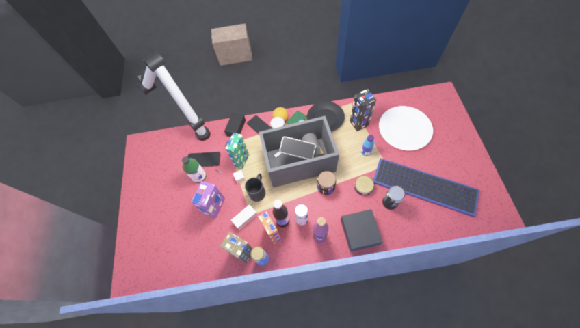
[INFO] proximity winner the can seen at [259, 255] vs the mug seen at [255, 187]: can
[INFO] camera-to-surface at [257, 180] distance (metres): 1.32
[INFO] the surface at [31, 261] distance to camera (metres): 1.09
